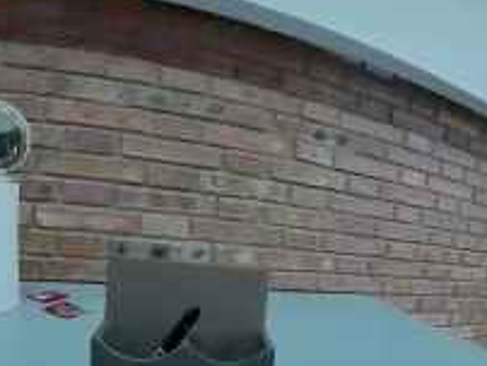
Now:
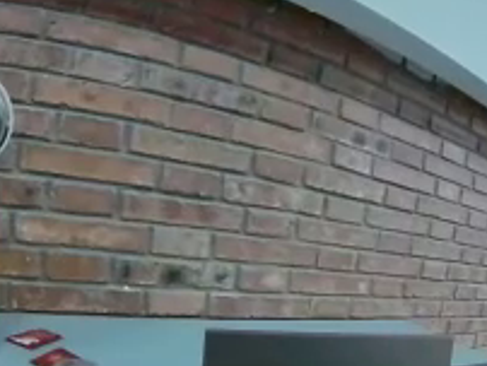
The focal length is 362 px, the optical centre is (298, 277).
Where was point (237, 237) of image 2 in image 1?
[211, 221]
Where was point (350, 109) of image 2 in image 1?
[311, 110]
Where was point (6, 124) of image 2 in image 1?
[25, 140]
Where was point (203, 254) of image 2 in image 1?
[183, 235]
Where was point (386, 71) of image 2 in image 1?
[346, 73]
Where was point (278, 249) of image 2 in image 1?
[247, 231]
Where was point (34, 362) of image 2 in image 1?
[46, 309]
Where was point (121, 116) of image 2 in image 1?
[115, 128]
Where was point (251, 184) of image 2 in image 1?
[222, 177]
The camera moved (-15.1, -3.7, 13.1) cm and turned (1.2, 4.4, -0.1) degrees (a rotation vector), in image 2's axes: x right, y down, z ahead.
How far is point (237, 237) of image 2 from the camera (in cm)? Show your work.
Match in image 1: (211, 221)
Lens distortion: small
Without the rotation = (211, 221) rotated by (-1.2, -4.4, 0.1) degrees = (181, 227)
Shift in x = 181 - 237 = -56 px
Pixels from centre = 181 - 298 = -117 px
Depth = (focal length × move right - pixels from centre × move ahead) / shift = (362 × (-15.1) - (-117) × 13.1) / (-56) = (-5466.2 - (-1532.7)) / (-56) = -3933.5 / (-56) = 70.2 cm
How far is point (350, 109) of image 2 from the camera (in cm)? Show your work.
Match in image 1: (311, 110)
Lens distortion: too large to triangulate
Depth by eye ≈ 75.6 cm
